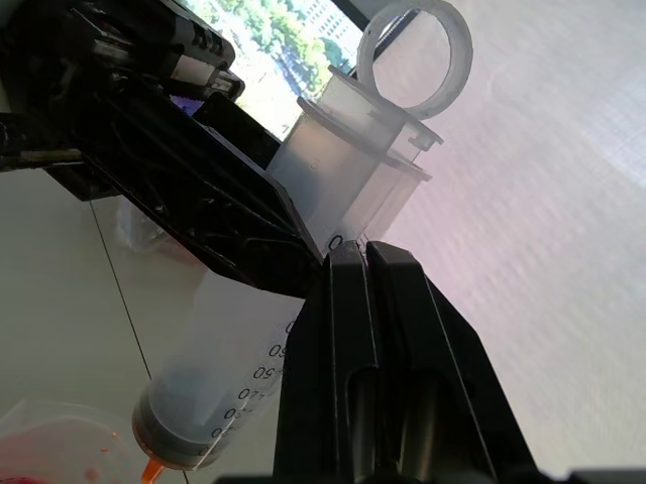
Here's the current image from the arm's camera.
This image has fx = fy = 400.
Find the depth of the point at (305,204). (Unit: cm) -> roughly 11.6 centimeters
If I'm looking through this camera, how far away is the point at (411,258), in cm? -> roughly 8.9 centimeters
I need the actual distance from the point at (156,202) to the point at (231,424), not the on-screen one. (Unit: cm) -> roughly 7.9 centimeters
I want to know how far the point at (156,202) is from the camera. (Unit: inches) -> roughly 4.0 inches
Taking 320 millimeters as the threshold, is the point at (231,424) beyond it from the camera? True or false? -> false
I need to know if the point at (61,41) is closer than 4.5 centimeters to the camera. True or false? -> false
